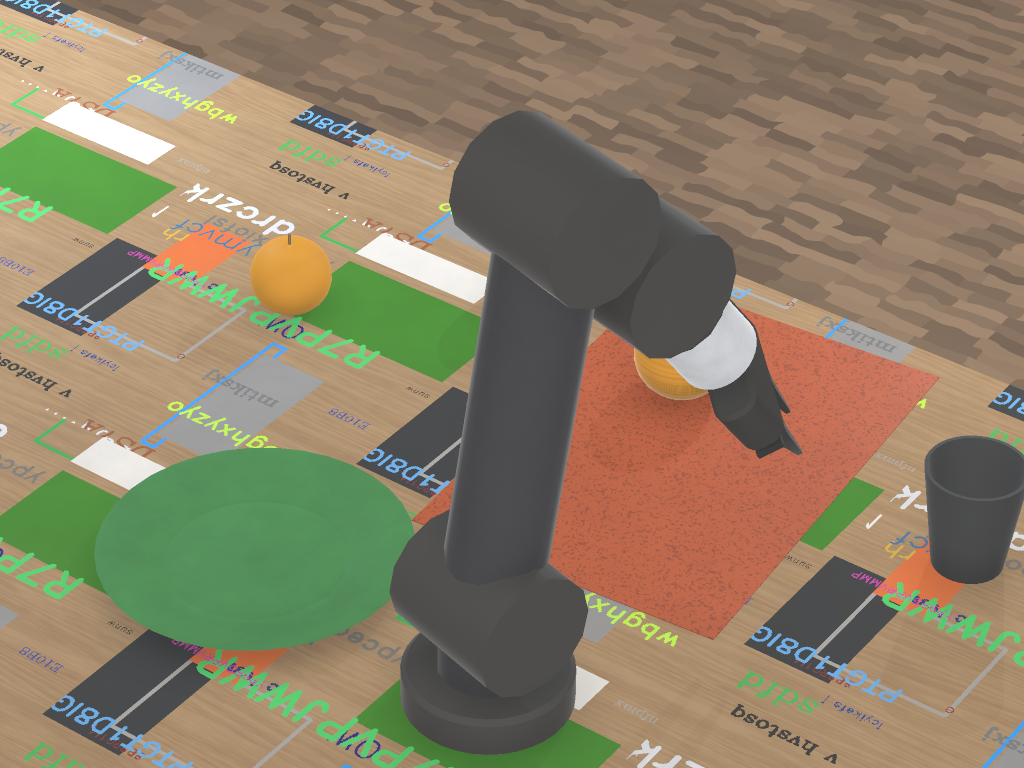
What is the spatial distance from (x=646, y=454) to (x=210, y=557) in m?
0.373

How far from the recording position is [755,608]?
2.537 metres

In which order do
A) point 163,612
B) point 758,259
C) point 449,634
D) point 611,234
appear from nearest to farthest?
1. point 611,234
2. point 449,634
3. point 163,612
4. point 758,259

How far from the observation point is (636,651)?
8.188 ft

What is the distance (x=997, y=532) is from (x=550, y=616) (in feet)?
1.269

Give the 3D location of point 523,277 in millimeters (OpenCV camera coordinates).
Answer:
(8, -72, 2223)

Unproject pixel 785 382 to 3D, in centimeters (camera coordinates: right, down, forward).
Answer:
(23.0, -0.1, 277.2)

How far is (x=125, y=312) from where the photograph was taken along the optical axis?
2.849 m

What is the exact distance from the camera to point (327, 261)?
283.0cm

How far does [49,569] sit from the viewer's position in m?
2.569

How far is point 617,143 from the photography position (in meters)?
4.350

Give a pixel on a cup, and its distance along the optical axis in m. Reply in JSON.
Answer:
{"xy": [972, 506], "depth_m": 2.503}

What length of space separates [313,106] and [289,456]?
565 mm

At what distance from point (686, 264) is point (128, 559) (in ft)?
1.782

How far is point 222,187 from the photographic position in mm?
3009

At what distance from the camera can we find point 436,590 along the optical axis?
2363mm

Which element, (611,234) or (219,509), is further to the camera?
(219,509)

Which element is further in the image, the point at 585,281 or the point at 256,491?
the point at 256,491
